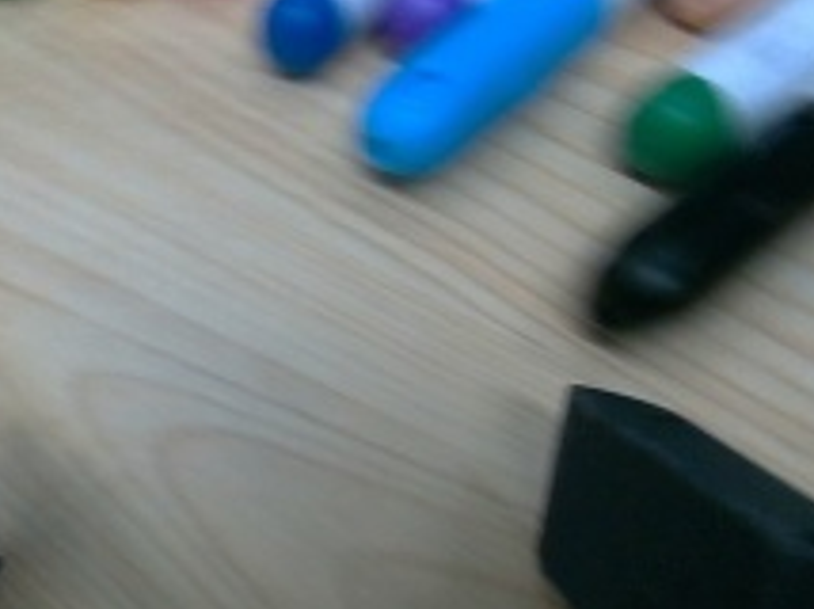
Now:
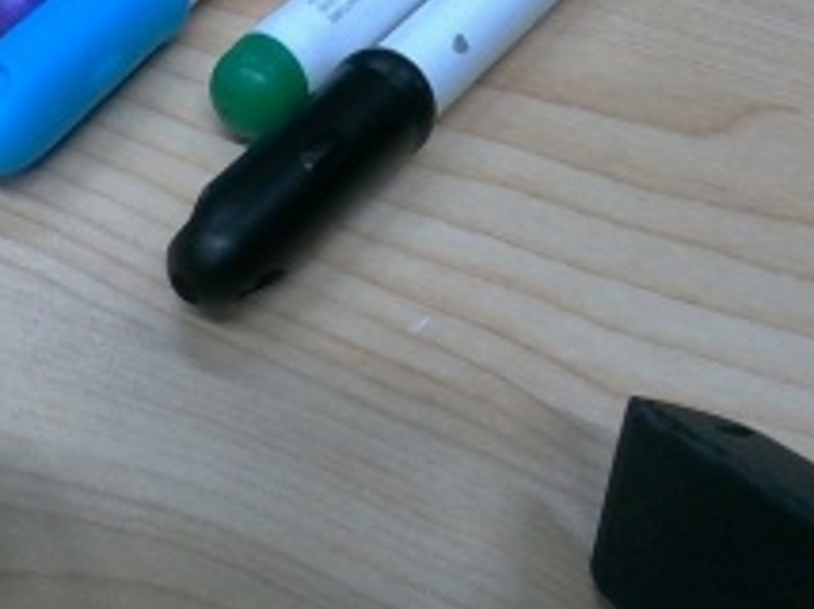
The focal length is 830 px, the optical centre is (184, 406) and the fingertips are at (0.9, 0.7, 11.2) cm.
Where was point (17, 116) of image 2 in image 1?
[434, 123]
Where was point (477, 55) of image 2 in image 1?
out of view
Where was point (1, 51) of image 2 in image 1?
[420, 58]
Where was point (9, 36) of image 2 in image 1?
[423, 44]
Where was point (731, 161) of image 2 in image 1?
out of view
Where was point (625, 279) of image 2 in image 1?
out of view
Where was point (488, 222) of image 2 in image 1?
out of view
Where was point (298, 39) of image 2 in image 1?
[740, 88]
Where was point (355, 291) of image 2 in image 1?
[756, 343]
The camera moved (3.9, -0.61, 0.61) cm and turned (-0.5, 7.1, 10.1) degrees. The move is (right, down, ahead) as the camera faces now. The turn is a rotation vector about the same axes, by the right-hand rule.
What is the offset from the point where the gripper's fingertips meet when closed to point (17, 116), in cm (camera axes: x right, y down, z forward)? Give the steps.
Same point in image 1: (434, 123)
Lens distortion: small
Corrected for the turn = (434, 123) rotated by (0.5, -7.1, -10.1) degrees = (274, 92)
Shift in x = 274 - 17 = 257 px
Pixels from centre = 274 - 184 = 90 px
Depth = (focal length × move right - pixels from centre × move ahead) / shift = (830 × 3.9 - 90 × 0.61) / 257 = (3237 - 54.9) / 257 = 3182.1 / 257 = 12.4 cm
Right of the camera = (x - centre x) × depth / focal length = (17 - 184) × 12.4 / 830 = -2.5 cm
Down from the camera = (y - centre y) × depth / focal length = (116 - 406) × 12.4 / 830 = -4.3 cm
From the fingertips = (right, down, depth) - fingertips = (-2.5, -4.3, 12.4) - (0.9, 0.7, 11.2) = (-3.4, -5.0, 1.2) cm
Would the fingertips close on that exact spot? no
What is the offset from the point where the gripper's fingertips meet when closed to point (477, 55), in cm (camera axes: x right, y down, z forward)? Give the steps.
Same point in image 1: out of view, so can't triangulate
Depth by eye ≈ 12.7 cm
Right of the camera = (x - centre x) × depth / focal length = (477 - 184) × 12.7 / 830 = 4.5 cm
Down from the camera = (y - centre y) × depth / focal length = (55 - 406) × 12.7 / 830 = -5.4 cm
From the fingertips = (right, down, depth) - fingertips = (4.5, -5.4, 12.7) - (0.9, 0.7, 11.2) = (3.6, -6.1, 1.5) cm
Would the fingertips close on that exact spot? no
